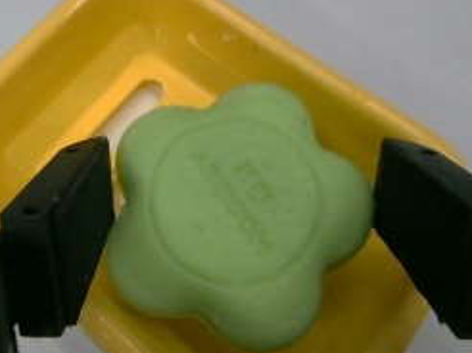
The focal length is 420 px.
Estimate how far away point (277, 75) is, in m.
0.12
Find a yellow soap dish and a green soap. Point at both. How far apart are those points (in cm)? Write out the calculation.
Yellow soap dish: pixel (39, 85), depth: about 13.0 cm
Green soap: pixel (236, 210), depth: about 9.3 cm
Offset in the image plane: about 6.8 cm
Depth offset = 13.0 - 9.3 = 3.7 cm
Total distance = sqrt(offset in the image plane^2 + depth offset^2) = sqrt(6.8^2 + 3.7^2) = 7.7 cm
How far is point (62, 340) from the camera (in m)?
0.13
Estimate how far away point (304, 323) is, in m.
0.09
